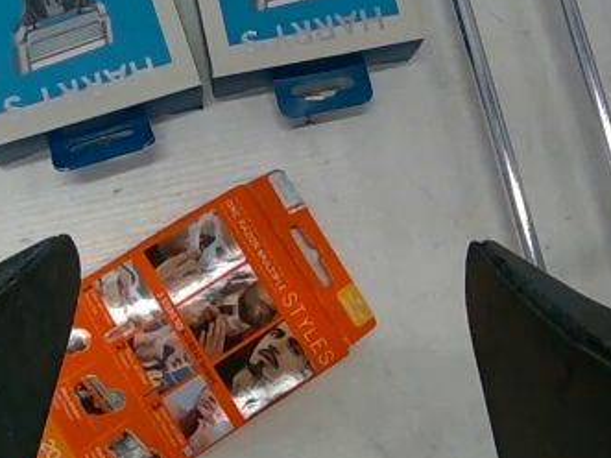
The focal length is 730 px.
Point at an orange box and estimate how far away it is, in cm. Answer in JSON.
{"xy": [235, 307], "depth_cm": 34.5}
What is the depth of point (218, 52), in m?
0.362
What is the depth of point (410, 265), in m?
0.384
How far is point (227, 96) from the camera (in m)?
0.392
